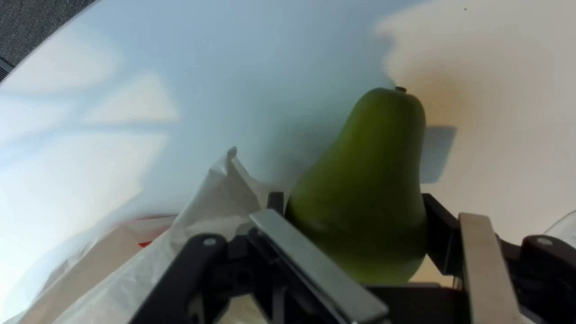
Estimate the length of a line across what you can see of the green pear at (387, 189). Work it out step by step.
Actual size ≈ 5.0 cm
Endpoints: (329, 146), (426, 219)
Apparent size = sqrt((426 - 329)^2 + (219 - 146)^2) = 121 px
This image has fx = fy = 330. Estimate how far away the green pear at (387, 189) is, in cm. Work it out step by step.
Depth = focal length * actual size / apparent size = 330 * 5.0 / 121 = 13.6 cm
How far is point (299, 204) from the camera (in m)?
0.14
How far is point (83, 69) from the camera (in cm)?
16.0
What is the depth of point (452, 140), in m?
0.19
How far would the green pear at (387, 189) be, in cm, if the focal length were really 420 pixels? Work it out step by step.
Depth = focal length * actual size / apparent size = 420 * 5.0 / 121 = 17.4 cm
